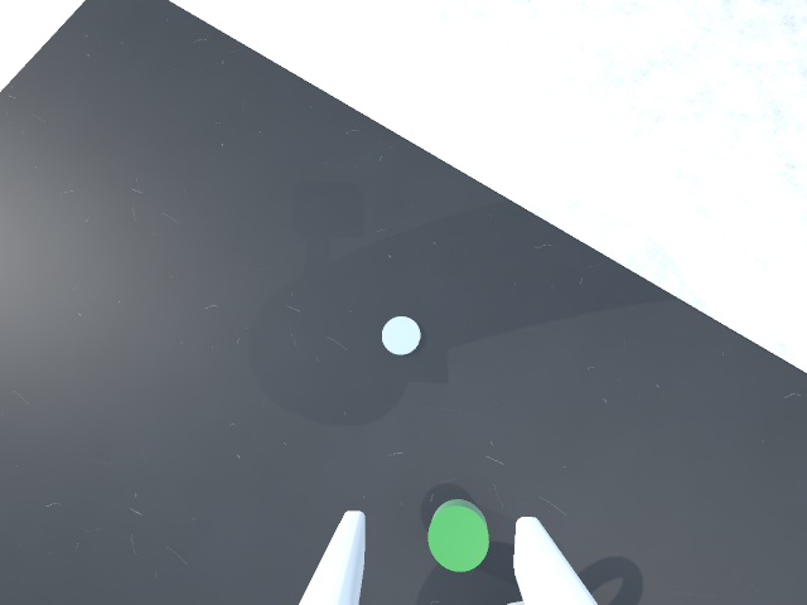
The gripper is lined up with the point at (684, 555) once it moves 14.1 centimetres to the right and 9.2 centimetres down.
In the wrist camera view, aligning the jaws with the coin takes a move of 1.4 centimetres to the left and 1.7 centimetres up.
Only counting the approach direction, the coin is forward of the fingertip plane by 18.5 centimetres.
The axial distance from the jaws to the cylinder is 12.0 centimetres.
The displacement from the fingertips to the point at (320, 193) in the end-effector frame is 7.3 centimetres to the left, 11.1 centimetres up and 23.3 centimetres forward.
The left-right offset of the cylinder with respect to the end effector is 1.8 centimetres to the right.
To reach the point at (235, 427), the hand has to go left.
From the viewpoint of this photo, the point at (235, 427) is 30.8 centimetres away.
